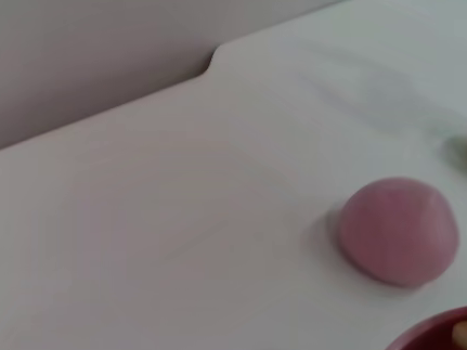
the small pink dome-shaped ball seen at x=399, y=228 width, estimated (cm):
6.1
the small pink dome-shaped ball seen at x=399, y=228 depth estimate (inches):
13.9
